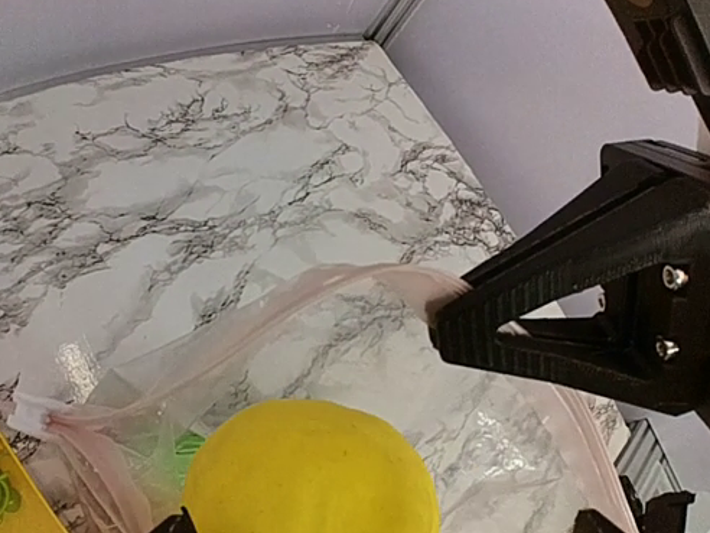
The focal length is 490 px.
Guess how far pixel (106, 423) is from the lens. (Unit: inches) Looks like 12.3in.
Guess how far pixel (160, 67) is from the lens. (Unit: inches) Looks like 19.6in.
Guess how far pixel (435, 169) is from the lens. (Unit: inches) Looks like 24.5in.
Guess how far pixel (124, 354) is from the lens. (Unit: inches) Looks like 14.0in.
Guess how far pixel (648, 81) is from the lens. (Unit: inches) Looks like 4.2in.
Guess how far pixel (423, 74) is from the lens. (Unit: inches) Looks like 27.9in.
